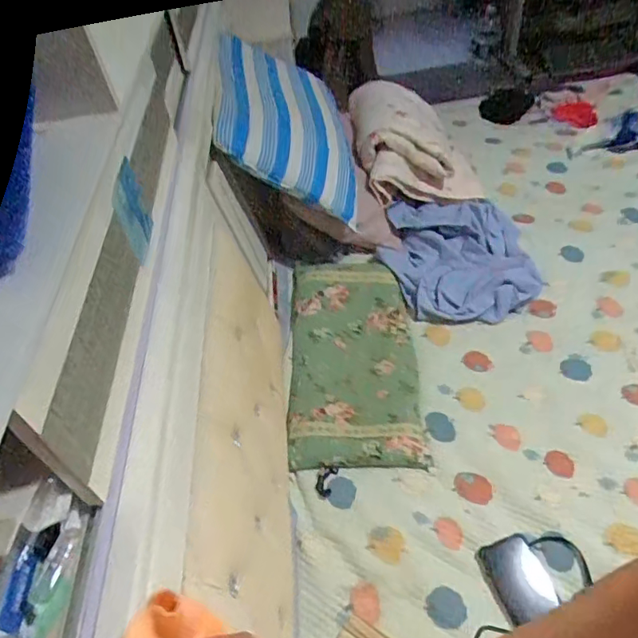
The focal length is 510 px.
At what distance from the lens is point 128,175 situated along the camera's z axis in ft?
2.035

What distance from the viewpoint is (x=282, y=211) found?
115.1 centimetres

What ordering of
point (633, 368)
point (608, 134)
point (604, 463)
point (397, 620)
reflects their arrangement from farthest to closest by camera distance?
point (608, 134)
point (633, 368)
point (604, 463)
point (397, 620)

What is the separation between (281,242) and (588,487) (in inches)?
31.54

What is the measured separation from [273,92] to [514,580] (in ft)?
3.698

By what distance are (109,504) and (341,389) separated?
23.20 inches

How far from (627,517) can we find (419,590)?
359mm

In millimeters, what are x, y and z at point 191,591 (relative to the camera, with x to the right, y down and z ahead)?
(-119, 253, 475)

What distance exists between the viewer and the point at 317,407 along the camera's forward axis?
0.968 m

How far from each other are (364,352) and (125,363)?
60.2cm

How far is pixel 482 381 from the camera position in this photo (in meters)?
1.048

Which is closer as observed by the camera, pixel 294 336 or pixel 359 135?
pixel 294 336

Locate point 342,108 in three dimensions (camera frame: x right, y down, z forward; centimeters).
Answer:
(6.6, -59.2, 143.5)

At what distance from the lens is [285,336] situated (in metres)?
1.109

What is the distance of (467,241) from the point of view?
124.0 cm

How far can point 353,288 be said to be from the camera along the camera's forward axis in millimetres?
1175

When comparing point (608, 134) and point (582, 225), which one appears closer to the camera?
point (582, 225)

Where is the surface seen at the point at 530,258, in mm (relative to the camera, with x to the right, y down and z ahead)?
(515, -147, 1244)

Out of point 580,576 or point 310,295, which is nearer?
point 580,576

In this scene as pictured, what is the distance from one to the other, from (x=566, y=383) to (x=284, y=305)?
62.2 cm

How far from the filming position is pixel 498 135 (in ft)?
5.409

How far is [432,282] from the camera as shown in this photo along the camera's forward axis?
46.54 inches

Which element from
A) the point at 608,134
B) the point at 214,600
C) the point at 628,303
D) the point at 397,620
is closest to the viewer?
the point at 214,600
